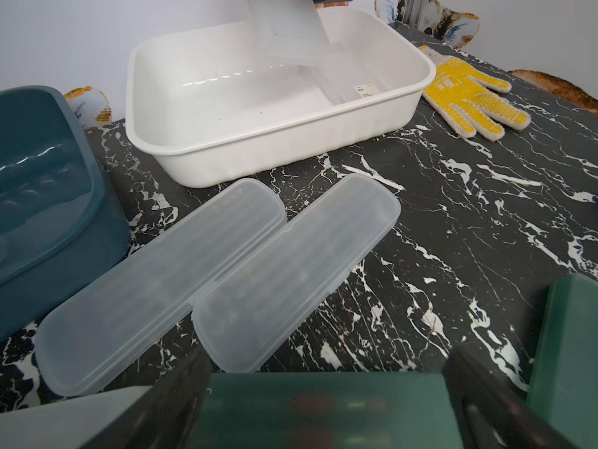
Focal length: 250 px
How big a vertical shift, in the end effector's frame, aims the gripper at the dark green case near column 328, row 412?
94 millimetres down
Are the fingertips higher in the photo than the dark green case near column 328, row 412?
yes
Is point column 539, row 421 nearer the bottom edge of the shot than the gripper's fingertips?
yes
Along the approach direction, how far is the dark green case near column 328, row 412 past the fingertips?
32 millimetres
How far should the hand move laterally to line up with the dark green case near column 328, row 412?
1 millimetre left
